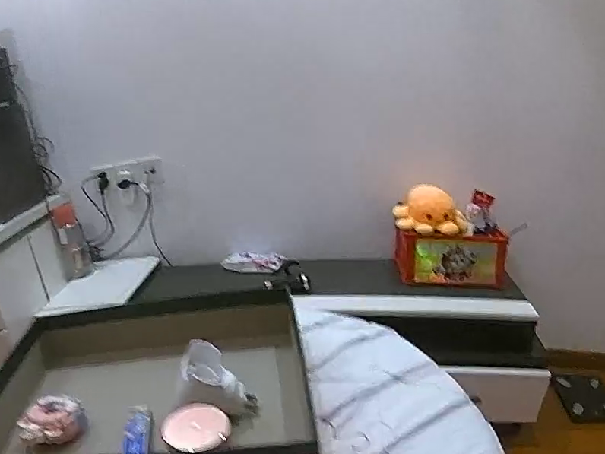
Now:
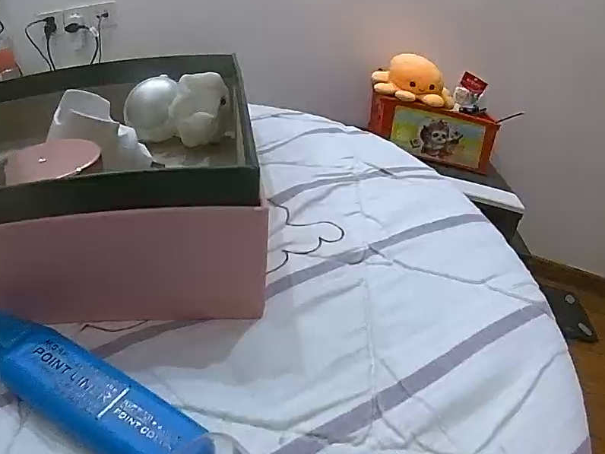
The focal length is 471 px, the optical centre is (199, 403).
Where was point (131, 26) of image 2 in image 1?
[177, 183]
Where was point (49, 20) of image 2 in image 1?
[102, 176]
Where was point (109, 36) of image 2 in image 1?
[158, 192]
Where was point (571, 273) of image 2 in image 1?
[594, 357]
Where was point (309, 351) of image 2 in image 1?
out of view
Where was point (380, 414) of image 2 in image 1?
out of view
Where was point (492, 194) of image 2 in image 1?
[508, 308]
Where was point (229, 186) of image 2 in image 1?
[304, 450]
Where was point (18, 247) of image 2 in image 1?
out of view
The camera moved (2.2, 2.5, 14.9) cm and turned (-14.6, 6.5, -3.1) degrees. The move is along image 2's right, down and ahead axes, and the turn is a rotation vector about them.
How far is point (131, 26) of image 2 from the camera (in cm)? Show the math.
Same point in image 1: (177, 183)
Lens distortion: too large to triangulate
Depth by eye ~ 101.6 cm
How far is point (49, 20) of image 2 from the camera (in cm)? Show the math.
Same point in image 1: (102, 176)
Lens distortion: too large to triangulate
Depth by eye ~ 99.8 cm
